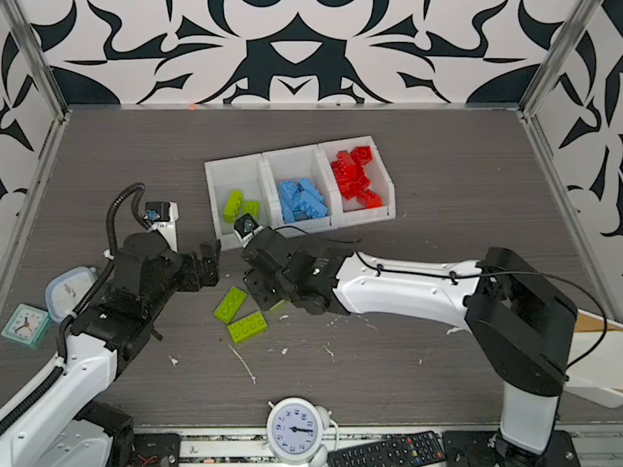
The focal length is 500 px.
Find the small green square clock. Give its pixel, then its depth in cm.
(29, 322), 87.4 cm
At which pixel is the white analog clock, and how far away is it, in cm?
(297, 429), 76.2 cm
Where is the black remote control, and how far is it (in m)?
(420, 448), 0.757 m
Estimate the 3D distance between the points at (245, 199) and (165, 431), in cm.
45.4
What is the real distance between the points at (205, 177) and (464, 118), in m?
0.681
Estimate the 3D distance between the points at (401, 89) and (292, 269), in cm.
72.7
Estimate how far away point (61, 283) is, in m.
0.898
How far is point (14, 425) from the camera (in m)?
0.463
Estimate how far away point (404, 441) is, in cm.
76.5
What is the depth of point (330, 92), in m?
1.255
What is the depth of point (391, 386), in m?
0.830
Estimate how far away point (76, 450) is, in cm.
58.7
